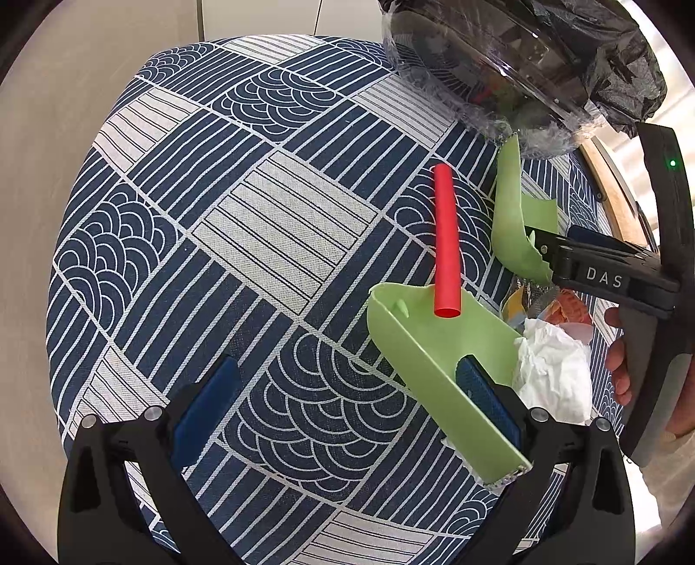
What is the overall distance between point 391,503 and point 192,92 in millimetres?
308

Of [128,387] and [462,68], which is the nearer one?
[128,387]

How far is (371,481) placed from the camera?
0.364ft

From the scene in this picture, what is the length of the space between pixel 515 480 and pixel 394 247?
0.123m

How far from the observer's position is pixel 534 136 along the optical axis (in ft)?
0.508

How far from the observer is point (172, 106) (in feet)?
0.445

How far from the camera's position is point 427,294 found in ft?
0.390

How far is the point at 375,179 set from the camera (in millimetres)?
152

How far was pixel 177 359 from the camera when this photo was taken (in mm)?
106

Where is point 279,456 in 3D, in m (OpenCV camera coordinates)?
(-0.032, 0.083, 0.106)

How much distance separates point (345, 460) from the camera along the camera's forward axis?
111 millimetres

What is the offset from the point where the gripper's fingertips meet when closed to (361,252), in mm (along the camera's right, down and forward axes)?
(8, -50, 8)

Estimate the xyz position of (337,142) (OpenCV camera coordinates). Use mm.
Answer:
(-6, -89, 154)

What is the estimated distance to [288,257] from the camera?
0.428 ft

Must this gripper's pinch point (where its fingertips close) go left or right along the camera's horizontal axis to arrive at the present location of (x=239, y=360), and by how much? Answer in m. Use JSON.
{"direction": "left", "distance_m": 0.049}

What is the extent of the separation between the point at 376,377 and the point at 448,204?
0.100 meters

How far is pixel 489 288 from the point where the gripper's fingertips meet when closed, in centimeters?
9.8

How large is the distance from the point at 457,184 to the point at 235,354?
0.569ft

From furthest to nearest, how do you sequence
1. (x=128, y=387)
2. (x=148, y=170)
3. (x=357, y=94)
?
(x=357, y=94) > (x=148, y=170) > (x=128, y=387)

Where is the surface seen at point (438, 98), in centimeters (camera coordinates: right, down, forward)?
(7.7, -15.3, 17.5)

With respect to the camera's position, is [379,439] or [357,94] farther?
[357,94]

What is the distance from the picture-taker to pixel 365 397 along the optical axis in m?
0.122

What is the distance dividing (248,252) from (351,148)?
9.1 cm

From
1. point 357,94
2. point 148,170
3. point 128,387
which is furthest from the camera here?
point 357,94

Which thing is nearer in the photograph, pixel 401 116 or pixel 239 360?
pixel 239 360

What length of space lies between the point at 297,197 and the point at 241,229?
0.035m

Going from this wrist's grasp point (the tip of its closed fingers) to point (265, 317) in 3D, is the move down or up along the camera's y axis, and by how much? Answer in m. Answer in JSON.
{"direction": "up", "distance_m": 0.018}
